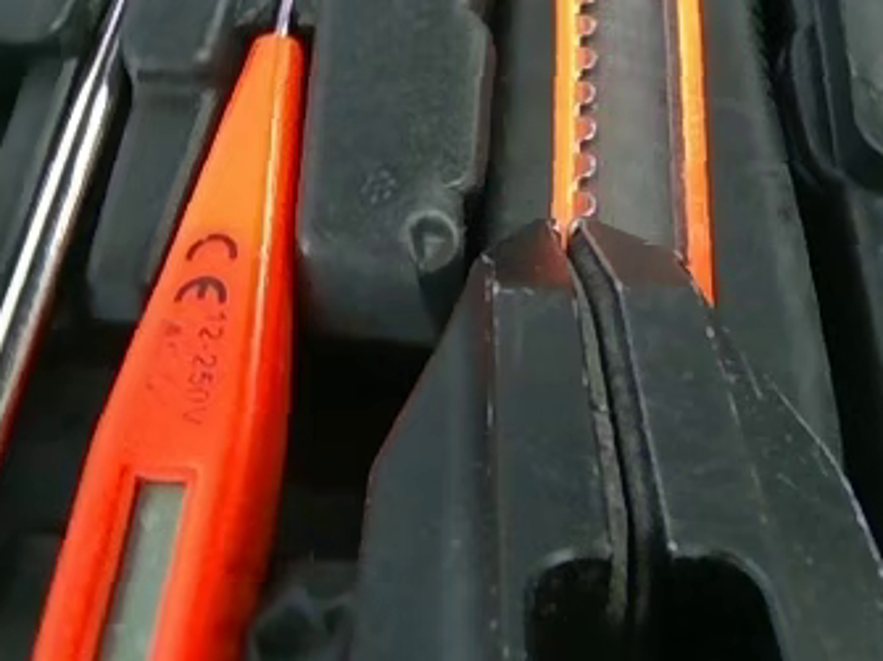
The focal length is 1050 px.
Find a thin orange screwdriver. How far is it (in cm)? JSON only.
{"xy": [180, 438], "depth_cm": 9.6}
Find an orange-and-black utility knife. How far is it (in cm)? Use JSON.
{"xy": [628, 17], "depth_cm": 11.8}
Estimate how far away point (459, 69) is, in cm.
11.7
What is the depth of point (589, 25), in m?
0.12
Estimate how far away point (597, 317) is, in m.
0.08
